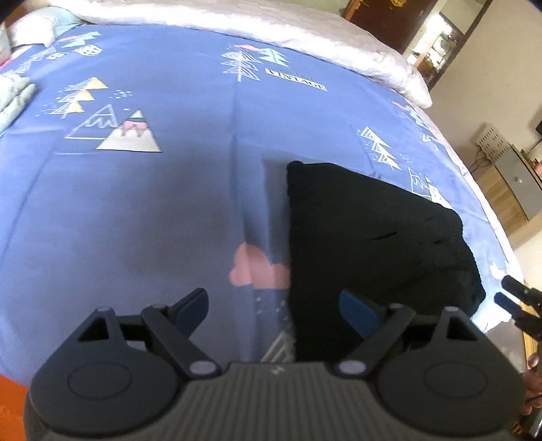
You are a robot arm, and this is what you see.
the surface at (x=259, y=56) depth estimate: 0.554 m
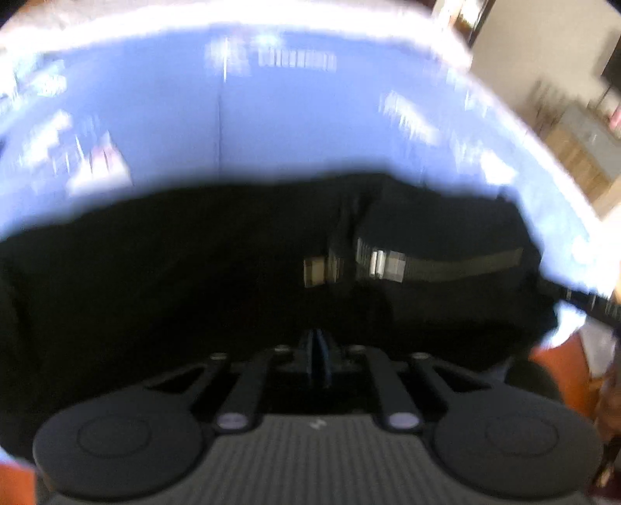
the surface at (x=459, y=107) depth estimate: 0.517 m
